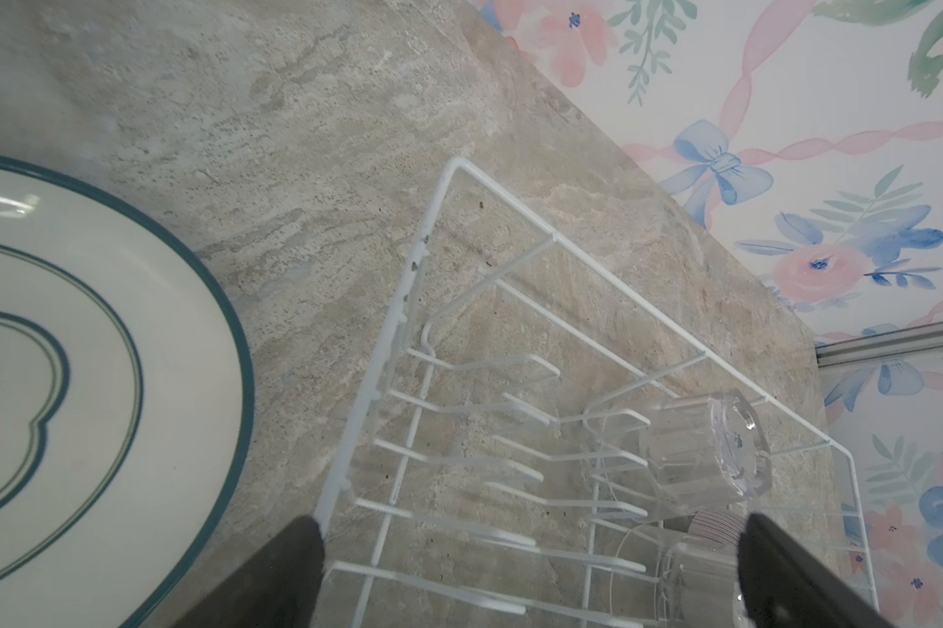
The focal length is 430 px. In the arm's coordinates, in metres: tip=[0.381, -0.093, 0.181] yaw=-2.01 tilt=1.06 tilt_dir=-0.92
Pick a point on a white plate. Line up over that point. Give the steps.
White plate: at (91, 363)
Where the gripper would land: (311, 518)
Gap right in the picture ≈ -0.095 m
Gap up in the picture ≈ 0.055 m
Picture right, in the arm's axes = (cos(yaw), sin(yaw)) = (cos(-2.01), sin(-2.01)) = (-0.425, -0.905)
Picture up, in the arm's axes = (-sin(yaw), cos(yaw)) = (0.905, -0.425)
Move = gap right × picture right + gap up × picture up = -0.095 × (-0.425, -0.905) + 0.055 × (0.905, -0.425) = (0.090, 0.063) m
Goal = tip + move = (0.381, -0.093) + (0.090, 0.063) = (0.471, -0.030) m
Length of the move = √(0.090² + 0.063²) = 0.110 m
Already lined up (within 0.02 m)? 0.110 ≥ 0.02, so no
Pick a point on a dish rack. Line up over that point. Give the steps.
Dish rack: at (518, 501)
Where the gripper would land: (311, 518)
Gap right in the picture ≈ 0.130 m
Gap up in the picture ≈ 0.006 m
Picture right, in the arm's axes = (cos(yaw), sin(yaw)) = (cos(-2.01), sin(-2.01)) = (-0.425, -0.905)
Picture up, in the arm's axes = (-sin(yaw), cos(yaw)) = (0.905, -0.425)
Move = gap right × picture right + gap up × picture up = 0.130 × (-0.425, -0.905) + 0.006 × (0.905, -0.425) = (-0.050, -0.120) m
Goal = tip + move = (0.381, -0.093) + (-0.050, -0.120) = (0.331, -0.213) m
Length of the move = √((-0.050)² + (-0.120)²) = 0.130 m
Already lined up (within 0.02 m)? 0.130 ≥ 0.02, so no
